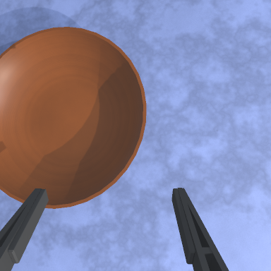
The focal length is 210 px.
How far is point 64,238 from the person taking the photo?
0.222 meters

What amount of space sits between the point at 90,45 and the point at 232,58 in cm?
15.3

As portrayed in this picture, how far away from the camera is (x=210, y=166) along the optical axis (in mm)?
216

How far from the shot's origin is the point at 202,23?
0.774 ft

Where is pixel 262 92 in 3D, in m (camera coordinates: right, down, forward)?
(0.131, -0.044, 0.220)

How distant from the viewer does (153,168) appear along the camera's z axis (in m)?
0.222

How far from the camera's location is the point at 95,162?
22.0cm

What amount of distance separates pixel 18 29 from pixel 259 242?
0.363 m

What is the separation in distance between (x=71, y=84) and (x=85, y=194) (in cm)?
12.6

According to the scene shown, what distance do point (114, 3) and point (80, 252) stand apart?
28.8 centimetres

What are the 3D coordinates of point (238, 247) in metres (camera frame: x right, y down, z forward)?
(0.100, 0.109, 0.205)

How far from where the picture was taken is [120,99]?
222 millimetres

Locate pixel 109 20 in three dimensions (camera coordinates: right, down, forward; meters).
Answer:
(-0.031, -0.137, 0.248)

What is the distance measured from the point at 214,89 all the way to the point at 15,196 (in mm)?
227

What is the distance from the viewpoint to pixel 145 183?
22.1 cm

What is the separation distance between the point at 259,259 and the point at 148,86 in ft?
0.668

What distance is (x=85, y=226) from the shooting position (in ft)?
0.727

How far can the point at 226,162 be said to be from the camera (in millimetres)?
215
